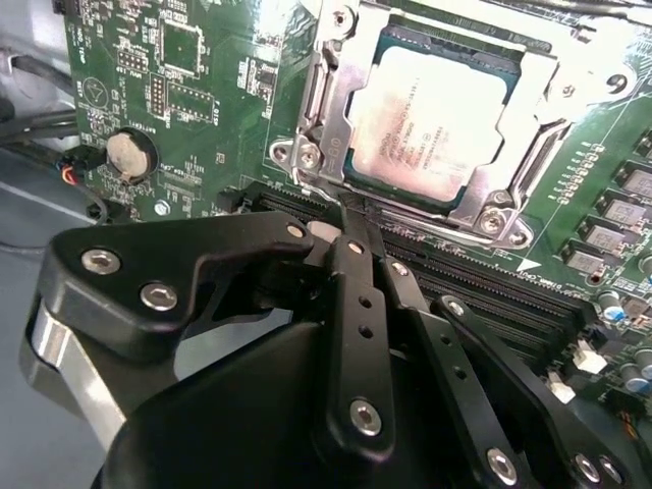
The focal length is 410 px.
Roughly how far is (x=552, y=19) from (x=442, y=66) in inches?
1.21

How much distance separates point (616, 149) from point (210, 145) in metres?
0.143

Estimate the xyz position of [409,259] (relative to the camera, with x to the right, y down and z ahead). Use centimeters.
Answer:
(3.4, 0.7, 16.3)

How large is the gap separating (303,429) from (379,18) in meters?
0.112

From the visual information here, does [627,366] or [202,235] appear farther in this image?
[627,366]

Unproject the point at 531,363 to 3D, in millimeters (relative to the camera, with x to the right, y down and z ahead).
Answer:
(86, 50, 167)

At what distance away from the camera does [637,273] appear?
0.464ft

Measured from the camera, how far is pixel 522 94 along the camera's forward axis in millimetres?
117

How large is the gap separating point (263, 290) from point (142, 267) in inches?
1.50

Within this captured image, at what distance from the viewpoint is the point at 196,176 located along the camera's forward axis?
17.5 cm

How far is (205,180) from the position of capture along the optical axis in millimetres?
175

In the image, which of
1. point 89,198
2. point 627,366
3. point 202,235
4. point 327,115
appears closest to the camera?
point 202,235

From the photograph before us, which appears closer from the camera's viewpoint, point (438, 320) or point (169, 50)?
point (438, 320)

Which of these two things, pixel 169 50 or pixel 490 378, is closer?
pixel 490 378

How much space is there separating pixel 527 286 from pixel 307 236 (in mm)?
97

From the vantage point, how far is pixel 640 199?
12.7 centimetres

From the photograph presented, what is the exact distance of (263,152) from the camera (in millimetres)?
160

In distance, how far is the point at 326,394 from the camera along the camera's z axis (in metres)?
0.065

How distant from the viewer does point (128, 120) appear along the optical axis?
171 millimetres

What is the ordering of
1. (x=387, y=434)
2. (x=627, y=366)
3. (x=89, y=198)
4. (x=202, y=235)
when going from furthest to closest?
(x=89, y=198)
(x=627, y=366)
(x=202, y=235)
(x=387, y=434)

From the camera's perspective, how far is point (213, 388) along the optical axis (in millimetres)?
63

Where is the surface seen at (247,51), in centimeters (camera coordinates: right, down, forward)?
(-2.7, -6.7, 14.1)

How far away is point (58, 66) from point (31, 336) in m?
0.164
